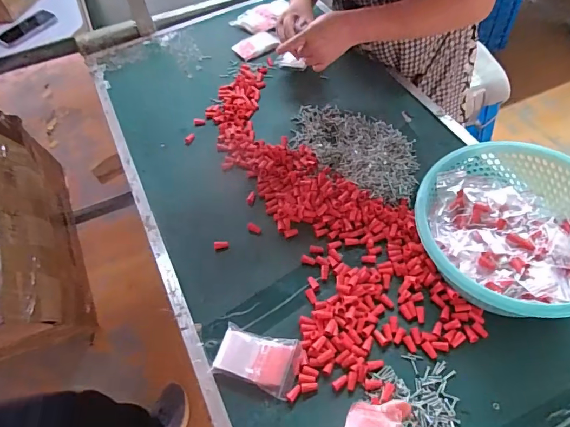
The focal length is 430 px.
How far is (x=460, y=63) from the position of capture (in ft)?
3.13

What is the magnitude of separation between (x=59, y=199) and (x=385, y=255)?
1205 mm

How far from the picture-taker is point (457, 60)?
0.94m

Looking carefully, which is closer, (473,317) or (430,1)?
(473,317)

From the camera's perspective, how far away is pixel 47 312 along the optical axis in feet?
3.68

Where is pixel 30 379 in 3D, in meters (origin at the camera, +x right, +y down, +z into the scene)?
(-0.834, 0.544, 1.439)

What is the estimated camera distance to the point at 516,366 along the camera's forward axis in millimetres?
547

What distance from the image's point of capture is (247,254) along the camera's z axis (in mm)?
700

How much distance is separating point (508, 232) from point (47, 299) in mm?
1091

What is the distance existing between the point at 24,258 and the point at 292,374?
2.786 feet

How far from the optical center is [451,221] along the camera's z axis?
1.999ft

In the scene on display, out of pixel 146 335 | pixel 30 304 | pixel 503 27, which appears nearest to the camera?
pixel 30 304

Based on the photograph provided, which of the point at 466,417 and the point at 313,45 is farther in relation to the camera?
the point at 313,45

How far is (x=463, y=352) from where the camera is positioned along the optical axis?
561 millimetres

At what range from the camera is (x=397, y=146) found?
0.79 metres

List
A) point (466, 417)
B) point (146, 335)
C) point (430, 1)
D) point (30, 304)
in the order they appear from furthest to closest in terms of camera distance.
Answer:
point (146, 335) > point (30, 304) > point (430, 1) > point (466, 417)

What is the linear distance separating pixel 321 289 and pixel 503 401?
27.8cm

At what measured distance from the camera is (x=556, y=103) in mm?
1961

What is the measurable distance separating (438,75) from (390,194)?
0.41 metres

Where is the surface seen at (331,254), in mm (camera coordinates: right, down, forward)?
(73, 64, 668)

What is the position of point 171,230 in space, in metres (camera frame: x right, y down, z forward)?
(-0.193, 0.029, 0.737)

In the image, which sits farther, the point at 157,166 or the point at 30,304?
the point at 30,304

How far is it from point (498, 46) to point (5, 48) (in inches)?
81.59
